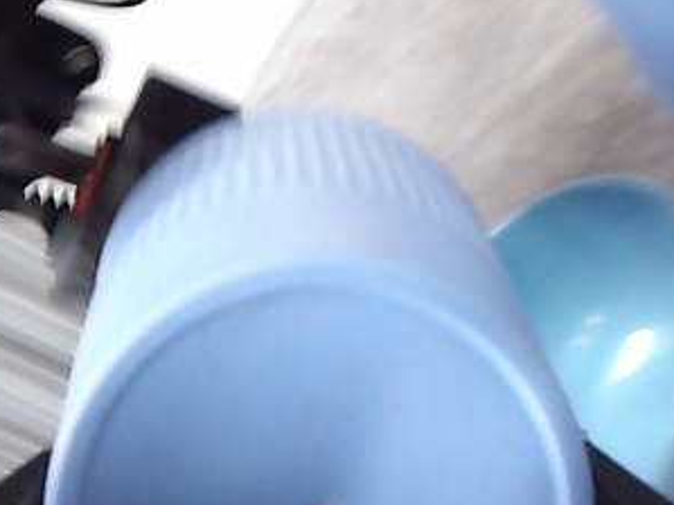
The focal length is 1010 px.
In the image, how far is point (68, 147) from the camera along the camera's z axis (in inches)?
8.70

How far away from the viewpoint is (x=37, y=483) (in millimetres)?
110

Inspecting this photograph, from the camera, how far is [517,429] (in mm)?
101

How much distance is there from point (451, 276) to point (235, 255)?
0.072 ft

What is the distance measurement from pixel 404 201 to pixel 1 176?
0.121 metres

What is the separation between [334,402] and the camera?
100 mm

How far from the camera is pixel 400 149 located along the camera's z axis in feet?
0.466

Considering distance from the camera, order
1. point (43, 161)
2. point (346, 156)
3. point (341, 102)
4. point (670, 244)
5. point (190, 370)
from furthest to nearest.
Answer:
point (341, 102), point (670, 244), point (43, 161), point (346, 156), point (190, 370)

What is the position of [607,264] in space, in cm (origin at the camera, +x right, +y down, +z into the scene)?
(8.1, 0.4, 30.7)

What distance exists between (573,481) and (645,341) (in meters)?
0.216

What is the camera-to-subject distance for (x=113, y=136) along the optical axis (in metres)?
0.200

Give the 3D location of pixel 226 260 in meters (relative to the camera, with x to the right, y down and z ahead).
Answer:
(-0.011, 0.001, 0.099)

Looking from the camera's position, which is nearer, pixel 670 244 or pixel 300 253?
pixel 300 253

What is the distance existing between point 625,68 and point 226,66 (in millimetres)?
503

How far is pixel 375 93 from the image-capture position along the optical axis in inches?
24.32

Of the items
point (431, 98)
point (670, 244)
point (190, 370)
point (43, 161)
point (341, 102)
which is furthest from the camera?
point (341, 102)

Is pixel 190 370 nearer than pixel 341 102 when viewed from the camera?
Yes

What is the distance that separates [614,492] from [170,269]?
5.2cm

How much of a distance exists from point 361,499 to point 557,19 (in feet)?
1.347

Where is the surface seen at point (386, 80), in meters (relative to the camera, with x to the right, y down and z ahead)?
(0.030, -0.105, 0.614)

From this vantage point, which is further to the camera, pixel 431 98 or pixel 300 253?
pixel 431 98

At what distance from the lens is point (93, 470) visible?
9.8cm

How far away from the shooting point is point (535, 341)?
10.8 cm
